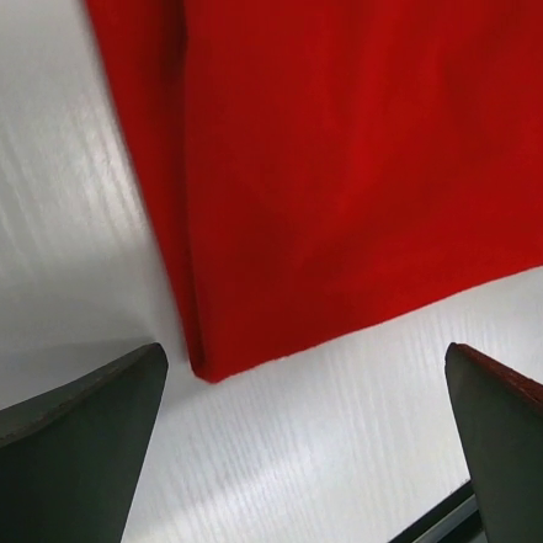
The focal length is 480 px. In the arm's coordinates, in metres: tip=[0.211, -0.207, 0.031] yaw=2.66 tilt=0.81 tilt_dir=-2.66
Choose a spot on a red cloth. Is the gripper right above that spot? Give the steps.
Red cloth: at (351, 161)
Where the gripper would land: (289, 347)
Offset right in the picture ≈ 0.019 m
Offset up in the picture ≈ 0.058 m
Picture right, in the arm's axes = (cos(yaw), sin(yaw)) = (cos(2.66), sin(2.66)) = (-0.886, 0.463)
Picture up, in the arm's axes = (-sin(yaw), cos(yaw)) = (-0.463, -0.886)
Move = offset right * picture right + offset up * picture up = 0.019 * (-0.886, 0.463) + 0.058 * (-0.463, -0.886) = (-0.044, -0.043) m
New position = tip + move = (0.211, -0.207) + (-0.044, -0.043) = (0.167, -0.250) m
Length of the move = sqrt((-0.044)^2 + (-0.043)^2) = 0.062 m
Lined up (within 0.02 m)? 0.062 >= 0.02, so no
